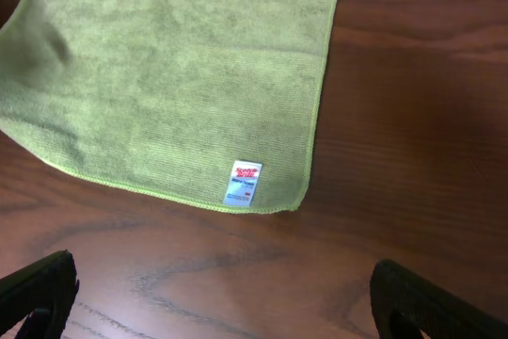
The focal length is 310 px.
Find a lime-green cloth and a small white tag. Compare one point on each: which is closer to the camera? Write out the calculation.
Lime-green cloth: pixel (146, 90), depth ≈ 26.6 cm
Small white tag: pixel (246, 169), depth ≈ 23.7 cm
Comparison: 23.7 < 26.6
Answer: small white tag
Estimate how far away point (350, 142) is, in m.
0.240
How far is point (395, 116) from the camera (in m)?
0.242
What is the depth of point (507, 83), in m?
0.240
